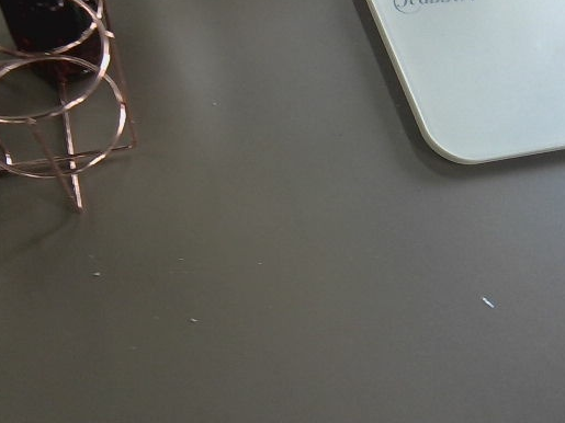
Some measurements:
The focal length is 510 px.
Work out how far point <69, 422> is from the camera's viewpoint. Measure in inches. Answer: 11.4 inches
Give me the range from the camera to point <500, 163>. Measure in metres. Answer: 0.414 metres
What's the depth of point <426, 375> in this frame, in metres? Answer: 0.337 metres
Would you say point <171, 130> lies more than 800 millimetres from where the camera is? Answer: no
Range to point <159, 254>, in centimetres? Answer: 33.6 centimetres
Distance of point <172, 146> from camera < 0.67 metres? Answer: yes
